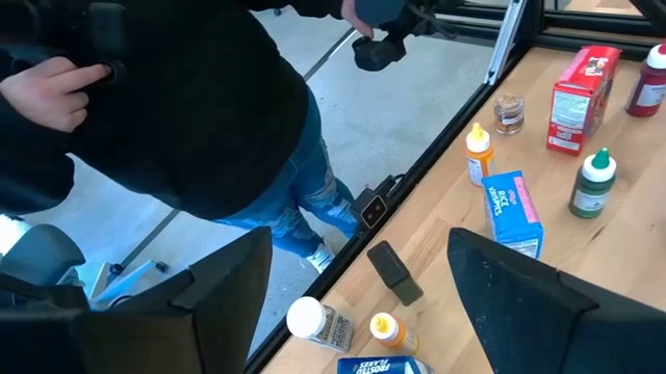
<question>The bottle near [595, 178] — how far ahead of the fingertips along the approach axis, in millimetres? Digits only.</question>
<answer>241</answer>
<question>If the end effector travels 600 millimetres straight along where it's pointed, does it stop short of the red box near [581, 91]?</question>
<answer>no</answer>
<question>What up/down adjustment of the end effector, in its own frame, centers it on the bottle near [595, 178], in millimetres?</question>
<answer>down by 62</answer>
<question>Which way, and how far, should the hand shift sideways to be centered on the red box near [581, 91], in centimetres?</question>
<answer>right by 27.4</answer>
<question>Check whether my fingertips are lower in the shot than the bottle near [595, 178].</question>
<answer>yes</answer>
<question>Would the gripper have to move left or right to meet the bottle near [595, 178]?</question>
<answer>right</answer>
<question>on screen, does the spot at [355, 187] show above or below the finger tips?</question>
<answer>above</answer>
